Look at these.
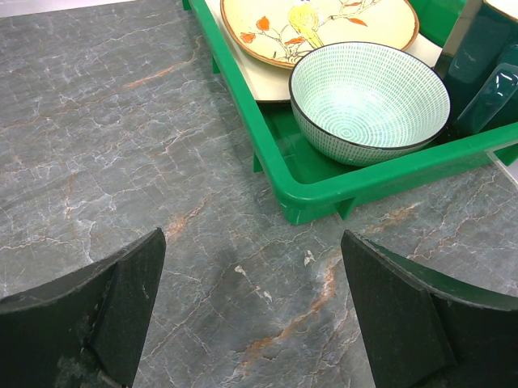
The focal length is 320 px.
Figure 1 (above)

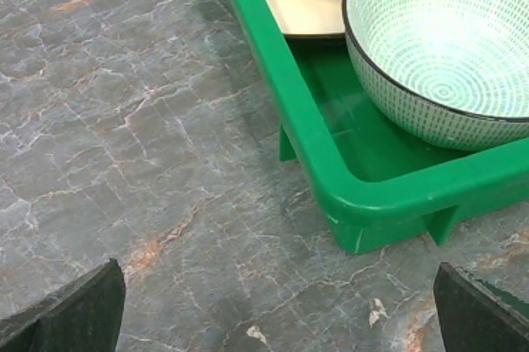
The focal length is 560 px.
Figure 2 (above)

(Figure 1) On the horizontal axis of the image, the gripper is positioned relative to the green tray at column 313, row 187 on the left.
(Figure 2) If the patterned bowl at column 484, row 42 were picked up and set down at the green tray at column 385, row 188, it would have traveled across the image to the left.
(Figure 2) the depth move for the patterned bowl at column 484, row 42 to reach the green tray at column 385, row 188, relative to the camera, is closer
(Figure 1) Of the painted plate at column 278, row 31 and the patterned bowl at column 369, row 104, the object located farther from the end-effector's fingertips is the painted plate.
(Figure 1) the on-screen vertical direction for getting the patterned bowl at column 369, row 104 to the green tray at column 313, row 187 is down
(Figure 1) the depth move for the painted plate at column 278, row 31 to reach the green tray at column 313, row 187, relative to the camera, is closer
